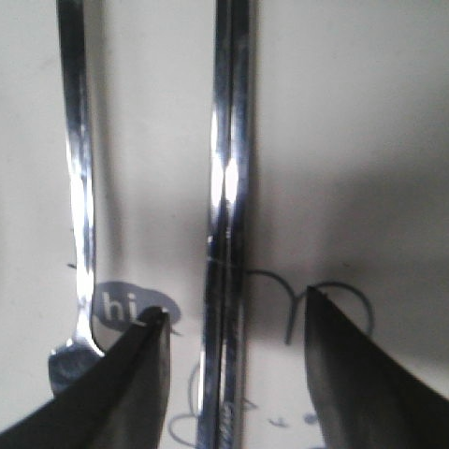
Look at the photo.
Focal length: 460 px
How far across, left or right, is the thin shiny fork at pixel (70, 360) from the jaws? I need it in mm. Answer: 52 millimetres left
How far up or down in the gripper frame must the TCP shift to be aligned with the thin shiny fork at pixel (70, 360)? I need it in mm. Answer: 20 millimetres down
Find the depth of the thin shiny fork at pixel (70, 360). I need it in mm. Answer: 141 millimetres
